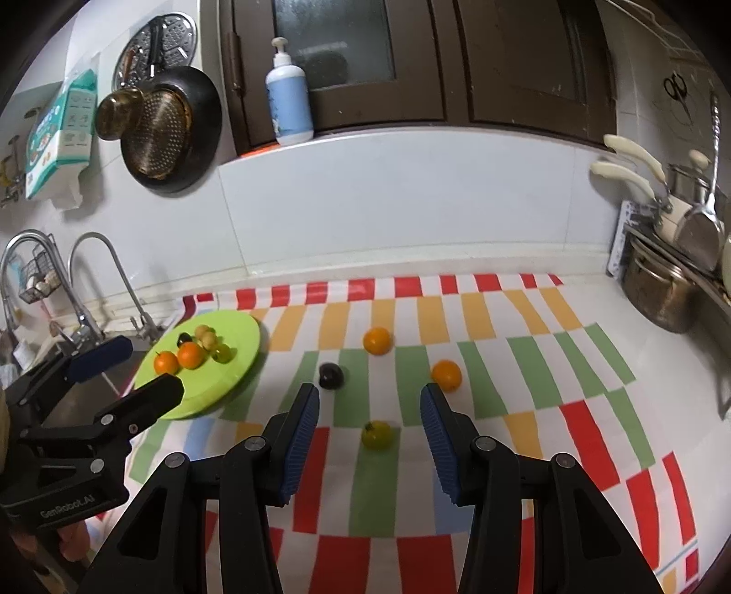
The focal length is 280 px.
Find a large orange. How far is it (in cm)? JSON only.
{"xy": [191, 353], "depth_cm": 32.9}
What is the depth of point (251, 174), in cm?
36.6
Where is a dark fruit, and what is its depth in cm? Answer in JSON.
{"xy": [331, 374], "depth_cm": 29.3}
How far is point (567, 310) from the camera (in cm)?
35.6
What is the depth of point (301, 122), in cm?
33.4
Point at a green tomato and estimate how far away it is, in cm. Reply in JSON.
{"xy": [377, 436], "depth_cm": 22.5}
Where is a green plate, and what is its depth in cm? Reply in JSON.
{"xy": [206, 384], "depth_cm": 31.2}
